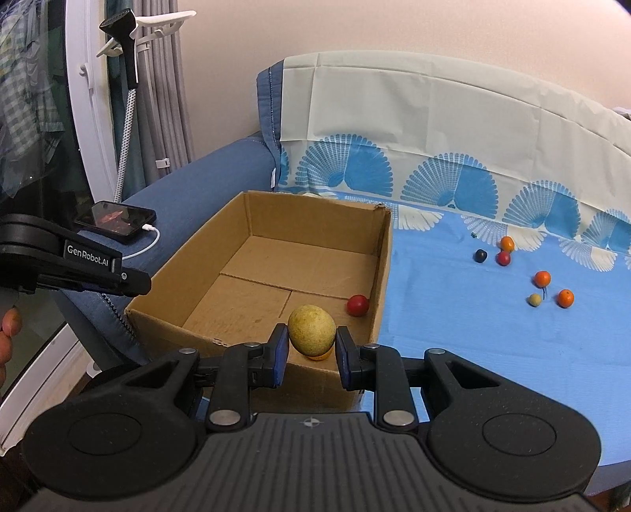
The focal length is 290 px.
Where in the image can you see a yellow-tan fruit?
(311, 330)

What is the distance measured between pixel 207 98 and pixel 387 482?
1204mm

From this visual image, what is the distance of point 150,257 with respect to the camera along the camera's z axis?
0.374 metres

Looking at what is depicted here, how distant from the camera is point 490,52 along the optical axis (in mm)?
574

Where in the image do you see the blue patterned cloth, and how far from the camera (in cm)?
[453,315], 45.3 cm

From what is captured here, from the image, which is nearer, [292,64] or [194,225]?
[194,225]

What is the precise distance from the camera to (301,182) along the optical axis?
0.793 metres

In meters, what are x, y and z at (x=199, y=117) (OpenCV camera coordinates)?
(-0.449, -0.579, 1.004)

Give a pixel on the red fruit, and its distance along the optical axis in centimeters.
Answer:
(358, 304), 41.9 centimeters

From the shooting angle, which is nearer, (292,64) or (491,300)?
(491,300)

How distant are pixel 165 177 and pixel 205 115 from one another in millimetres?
599

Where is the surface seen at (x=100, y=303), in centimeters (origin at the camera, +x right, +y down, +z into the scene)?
(-27.2, 5.1, 30.5)

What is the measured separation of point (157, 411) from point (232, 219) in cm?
49.3

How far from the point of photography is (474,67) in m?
0.550

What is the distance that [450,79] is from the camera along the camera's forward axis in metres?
0.583

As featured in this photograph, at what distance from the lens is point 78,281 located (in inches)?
4.99

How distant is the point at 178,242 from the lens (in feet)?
1.437

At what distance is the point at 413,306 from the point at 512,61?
0.792 meters

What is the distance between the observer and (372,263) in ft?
1.731

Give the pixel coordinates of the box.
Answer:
(378, 252)

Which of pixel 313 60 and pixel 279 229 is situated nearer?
pixel 279 229
